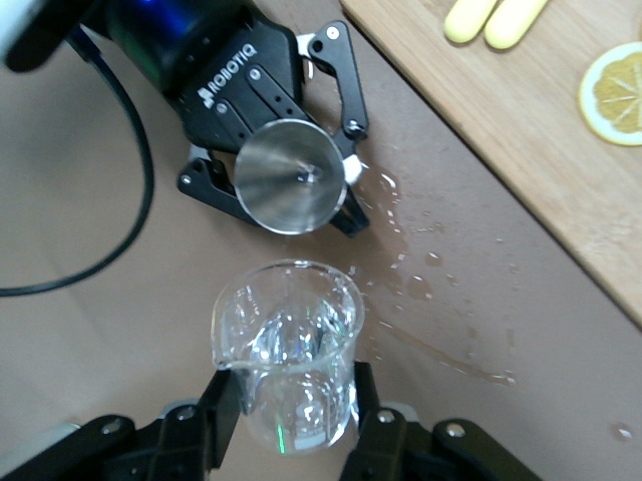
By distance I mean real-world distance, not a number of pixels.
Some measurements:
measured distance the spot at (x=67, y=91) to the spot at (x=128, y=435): 35.9 centimetres
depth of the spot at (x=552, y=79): 23.2 centimetres
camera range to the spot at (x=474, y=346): 26.6 centimetres
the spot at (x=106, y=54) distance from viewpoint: 33.8 centimetres
